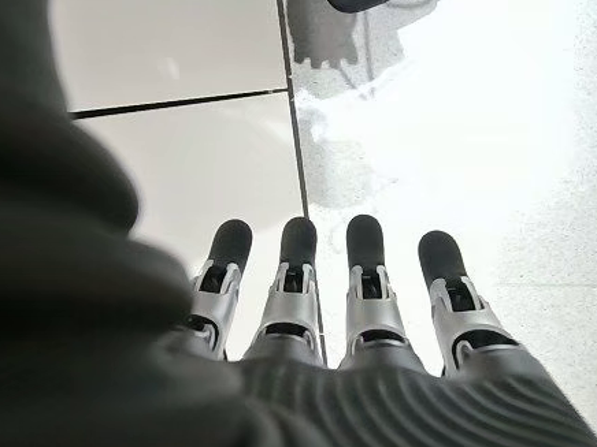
Along the viewing direction, how far away is the spot at pixel x=174, y=73? Measure in metres.
0.293m
Depth to the spot at pixel x=74, y=51, please. Measure in metres.
0.216m
If you measured straight from the spot at pixel x=74, y=51 to the spot at pixel x=174, y=73 with a ruler, what would you get? Measure in metres.
0.084m
How much distance separates the camera from the spot at pixel x=594, y=257? Measure in metres.
0.518m
How far off is the spot at pixel x=323, y=122 from whoever took this picture? Measure in metres.
0.523m
